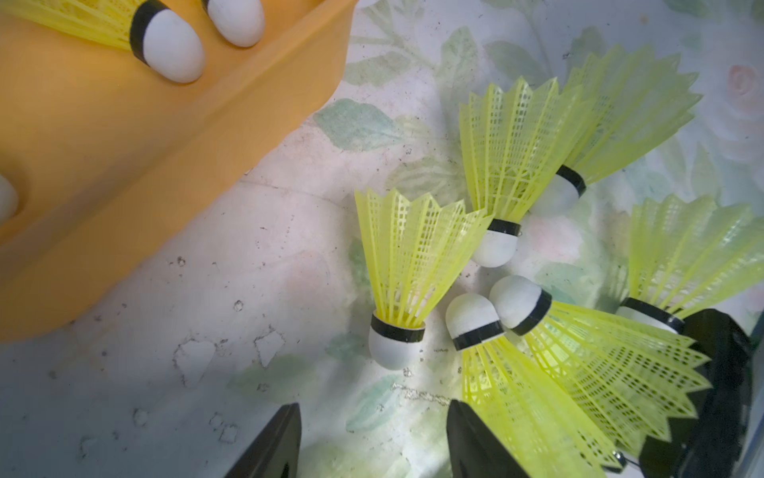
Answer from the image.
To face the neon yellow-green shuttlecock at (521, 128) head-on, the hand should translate 0.08 m to the right and 0.08 m up.
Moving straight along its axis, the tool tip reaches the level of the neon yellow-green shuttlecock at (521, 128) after 0.09 m.
